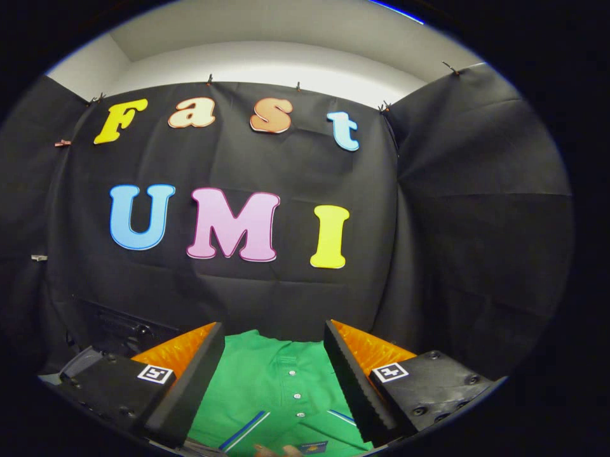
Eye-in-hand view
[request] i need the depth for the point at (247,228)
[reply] I'd estimate 78.9 centimeters.
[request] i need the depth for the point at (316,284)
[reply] I'd estimate 83.1 centimeters.
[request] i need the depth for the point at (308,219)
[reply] I'd estimate 85.5 centimeters.
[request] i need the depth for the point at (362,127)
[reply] I'd estimate 96.8 centimeters.
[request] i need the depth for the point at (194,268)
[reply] I'd estimate 71.8 centimeters.
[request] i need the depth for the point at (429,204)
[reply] I'd estimate 74.8 centimeters.
